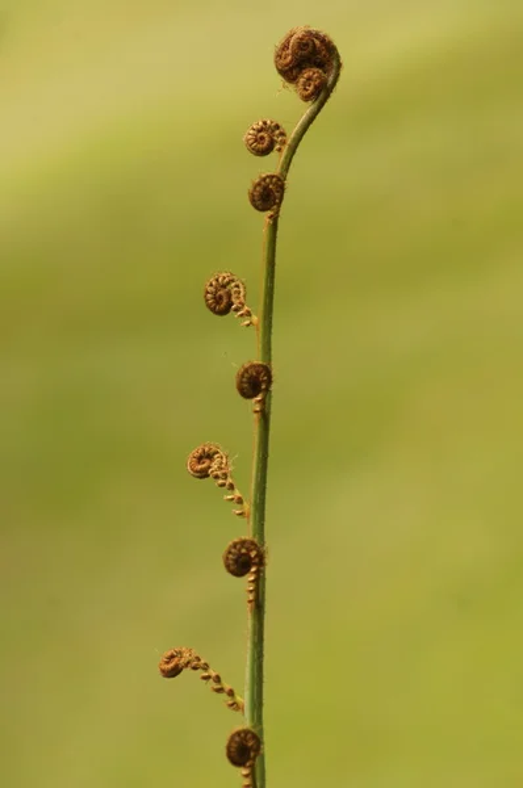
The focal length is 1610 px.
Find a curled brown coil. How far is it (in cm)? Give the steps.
Pixel: (208, 674)
Opposite edges: (164, 653), (243, 704)
Span in pixels = sqrt((243 - 164)^2 + (704 - 653)^2) = 94 px
Physical span: about 2.6 cm
Distance = focal length * physical span / span in pixels = 1610 * 2.6 / 94 = 44.5 cm
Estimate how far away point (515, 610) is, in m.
0.549
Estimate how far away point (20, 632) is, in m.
0.579
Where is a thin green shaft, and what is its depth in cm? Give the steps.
Pixel: (266, 426)
Opposite edges: (255, 783), (334, 63)
Span in pixels = sqrt((334 - 255)^2 + (783 - 63)^2) = 724 px
Physical span: about 19.9 cm
Distance = focal length * physical span / span in pixels = 1610 * 19.9 / 724 = 44.3 cm
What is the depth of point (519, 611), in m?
0.548
